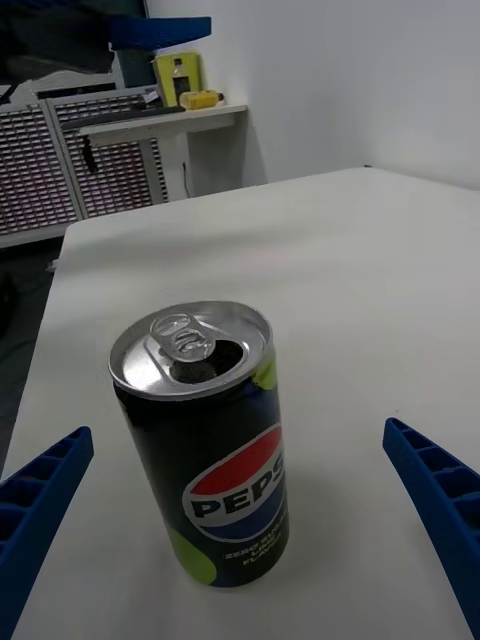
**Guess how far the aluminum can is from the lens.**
around 0.113 m

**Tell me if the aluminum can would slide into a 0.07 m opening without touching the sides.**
yep

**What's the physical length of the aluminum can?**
around 0.112 m

